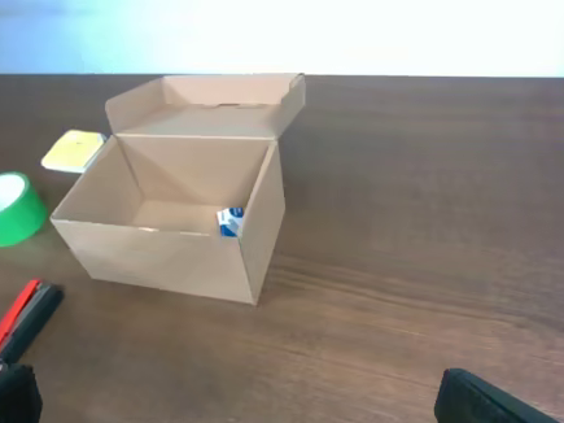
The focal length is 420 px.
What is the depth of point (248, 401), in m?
0.35
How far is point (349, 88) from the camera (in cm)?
65.1
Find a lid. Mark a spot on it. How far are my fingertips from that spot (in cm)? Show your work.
Where the fingertips would meet: pixel (237, 386), depth ≈ 9.5 cm
Lid: pixel (240, 105), depth ≈ 54.5 cm
Ahead = object depth − fingertip depth = 54.5 − 9.5 = 45.0 cm
Right of the fingertips ≈ 0.3 cm
Down from the fingertips ≈ -19.8 cm
Distance = √(ahead² + right² + down²) = √(45.0² + 0.3² + (-19.8)²) = 49.2 cm
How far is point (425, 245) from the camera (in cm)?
42.6
